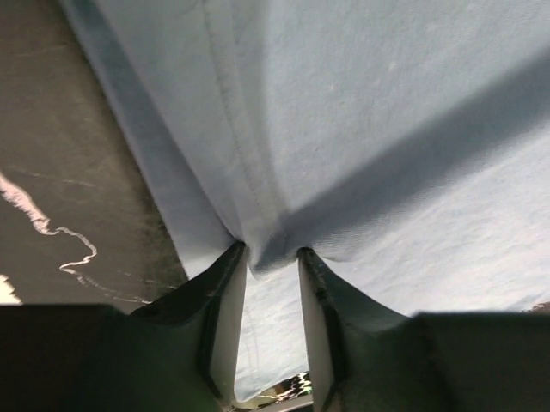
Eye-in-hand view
the surface at (x=296, y=289) to the surface at (x=403, y=368) straight line = 16 centimetres
the surface at (x=44, y=26) to the surface at (x=438, y=287) straight line = 26 centimetres
the surface at (x=285, y=318) to the surface at (x=514, y=259) straight line = 17 centimetres
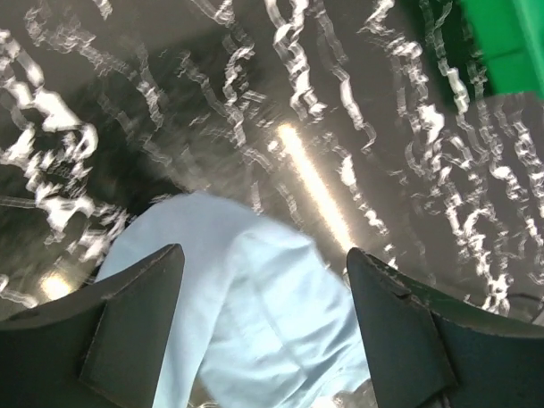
the surface at (x=222, y=195) to the surface at (x=216, y=382) straight line = 15 centimetres
the surface at (x=277, y=245) to the surface at (x=291, y=313) straight line = 8 centimetres
the surface at (x=521, y=75) to the surface at (x=93, y=224) straight line = 45 centimetres
